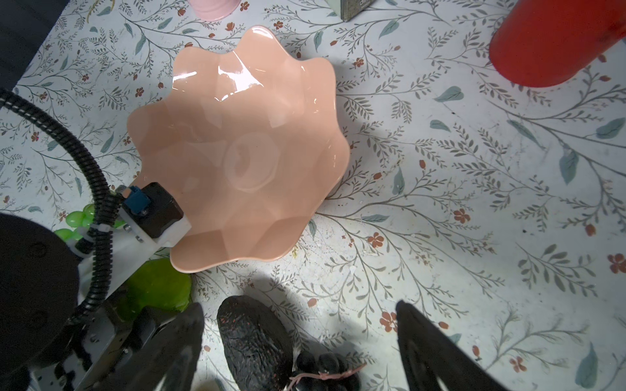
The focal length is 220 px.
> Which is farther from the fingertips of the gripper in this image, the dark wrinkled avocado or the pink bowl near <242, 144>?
the pink bowl
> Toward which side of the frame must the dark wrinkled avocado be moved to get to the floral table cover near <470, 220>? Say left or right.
right
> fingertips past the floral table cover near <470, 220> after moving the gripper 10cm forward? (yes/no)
no
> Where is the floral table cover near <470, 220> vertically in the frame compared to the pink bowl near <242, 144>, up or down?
down
